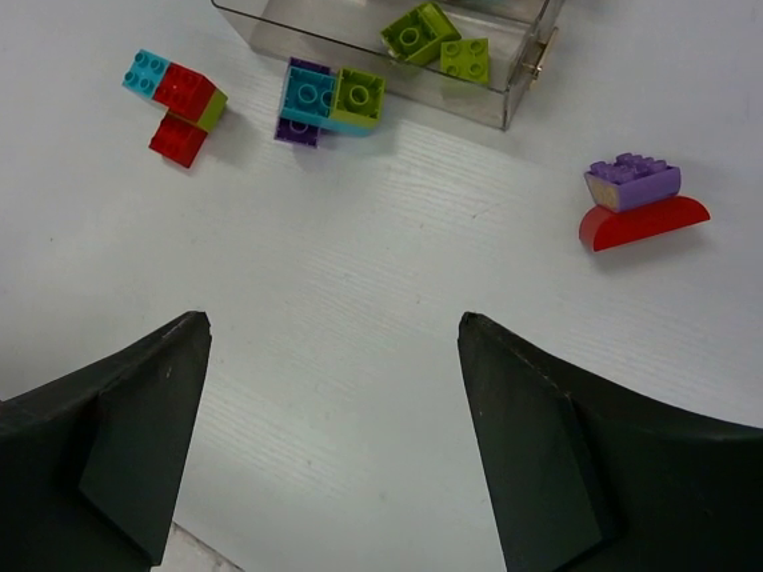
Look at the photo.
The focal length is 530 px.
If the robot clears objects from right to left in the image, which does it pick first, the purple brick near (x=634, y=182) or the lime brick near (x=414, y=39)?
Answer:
The purple brick.
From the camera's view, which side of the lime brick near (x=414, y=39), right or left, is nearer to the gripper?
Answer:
Left.
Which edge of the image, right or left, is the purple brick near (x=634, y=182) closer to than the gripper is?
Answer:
Right.
